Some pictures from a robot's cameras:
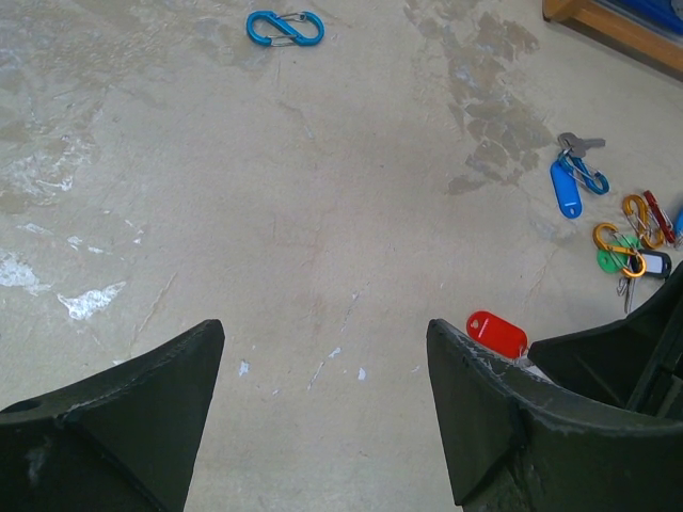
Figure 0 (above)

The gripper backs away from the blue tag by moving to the left.
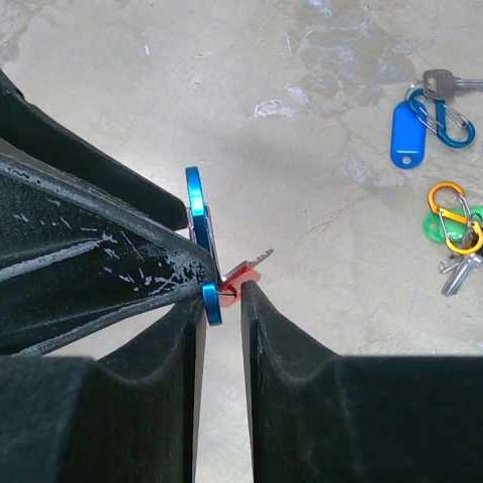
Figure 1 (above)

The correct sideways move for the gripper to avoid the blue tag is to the left.
